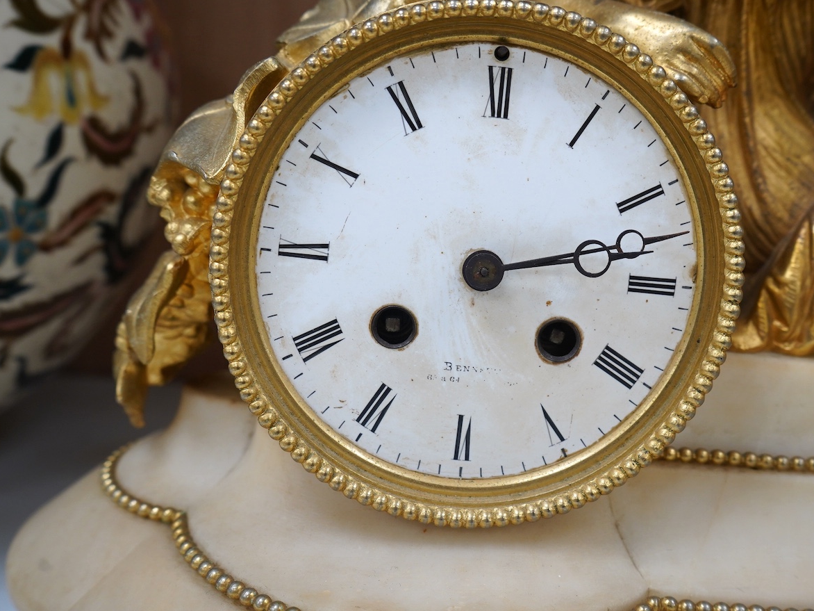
<question>Determine the distance from the gilt beaded bezel at (514,487) to the clock dial at (476,261).</question>
<answer>Roughly 46 mm.</answer>
<question>What's the z-distance of the clock dial at (476,261) from the camera?</question>
<answer>Roughly 227 mm.</answer>
<question>How far away does the gilt beaded bezel at (514,487) sit from the point where this was shot?</question>
<answer>Roughly 232 mm.</answer>
<question>Compare the spot at pixel (810,288) with the spot at pixel (567,49): which one is closer to the camera?</question>
<answer>The spot at pixel (567,49).</answer>
<question>Give me the depth of the spot at pixel (423,163).</question>
<answer>Roughly 227 mm.</answer>
